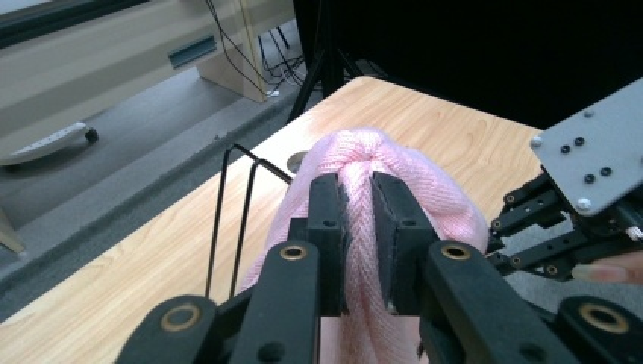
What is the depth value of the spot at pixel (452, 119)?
About 502mm
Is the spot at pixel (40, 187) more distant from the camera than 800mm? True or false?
True
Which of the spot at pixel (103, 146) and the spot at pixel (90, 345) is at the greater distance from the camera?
The spot at pixel (103, 146)
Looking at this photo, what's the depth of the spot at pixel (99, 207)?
About 1271mm
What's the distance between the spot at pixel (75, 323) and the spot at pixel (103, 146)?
About 1477mm
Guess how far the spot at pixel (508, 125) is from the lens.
About 480mm
